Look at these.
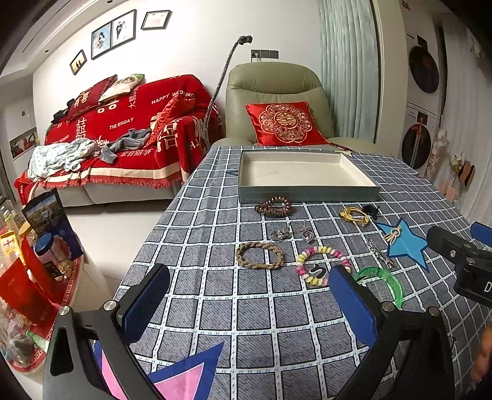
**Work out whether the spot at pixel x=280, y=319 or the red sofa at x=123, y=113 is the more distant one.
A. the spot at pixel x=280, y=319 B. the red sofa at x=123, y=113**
B

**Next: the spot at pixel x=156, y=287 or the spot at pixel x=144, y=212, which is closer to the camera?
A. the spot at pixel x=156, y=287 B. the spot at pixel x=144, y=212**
A

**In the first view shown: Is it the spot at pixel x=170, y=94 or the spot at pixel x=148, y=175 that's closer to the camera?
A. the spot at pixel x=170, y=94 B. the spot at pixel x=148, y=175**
B

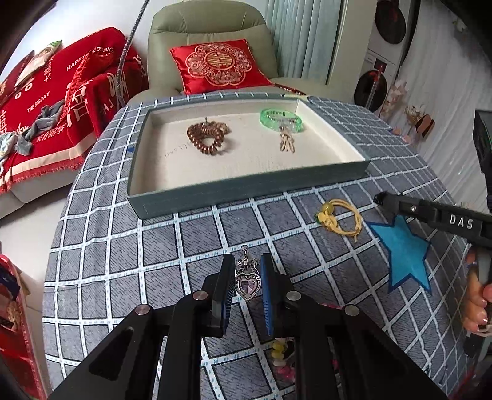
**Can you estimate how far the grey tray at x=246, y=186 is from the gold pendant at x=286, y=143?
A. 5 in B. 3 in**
A

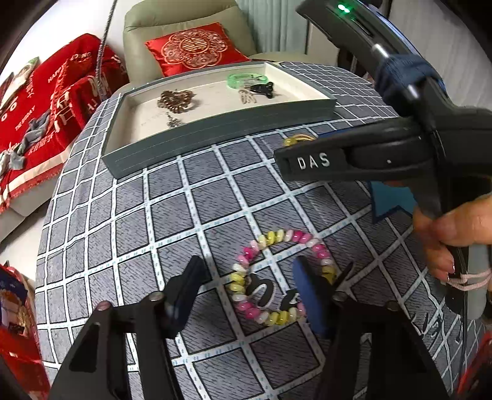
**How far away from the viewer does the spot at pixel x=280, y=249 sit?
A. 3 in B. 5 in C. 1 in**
B

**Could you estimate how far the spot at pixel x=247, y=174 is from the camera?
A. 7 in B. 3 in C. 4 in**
A

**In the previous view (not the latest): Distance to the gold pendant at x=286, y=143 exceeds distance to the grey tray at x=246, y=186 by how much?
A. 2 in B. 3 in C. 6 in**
B

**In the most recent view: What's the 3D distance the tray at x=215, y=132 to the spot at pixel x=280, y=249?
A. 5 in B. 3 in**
A

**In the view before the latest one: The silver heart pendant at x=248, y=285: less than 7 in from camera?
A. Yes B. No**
A

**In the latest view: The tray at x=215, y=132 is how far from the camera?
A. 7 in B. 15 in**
A

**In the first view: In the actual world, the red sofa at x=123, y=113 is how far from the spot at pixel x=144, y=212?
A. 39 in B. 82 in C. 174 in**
A

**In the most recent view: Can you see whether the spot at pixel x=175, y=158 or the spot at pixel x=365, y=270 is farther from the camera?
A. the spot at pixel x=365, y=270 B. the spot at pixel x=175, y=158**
B

